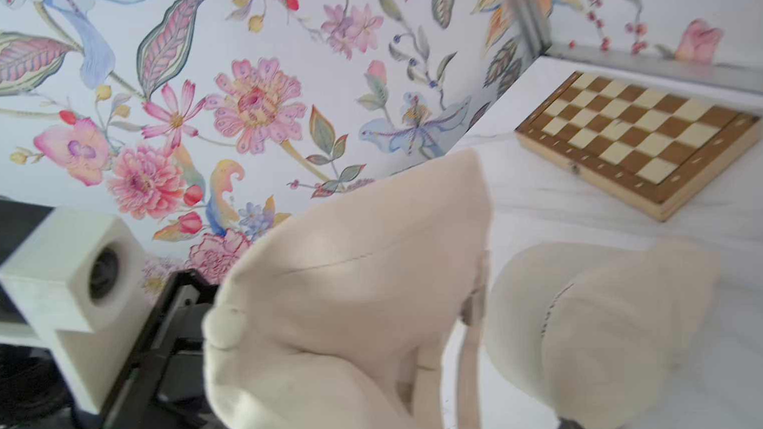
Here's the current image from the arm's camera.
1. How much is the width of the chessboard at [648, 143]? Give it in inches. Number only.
6
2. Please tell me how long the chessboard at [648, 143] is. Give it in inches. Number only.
9
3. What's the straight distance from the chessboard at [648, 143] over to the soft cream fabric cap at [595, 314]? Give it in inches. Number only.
9
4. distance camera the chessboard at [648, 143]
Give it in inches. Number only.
15
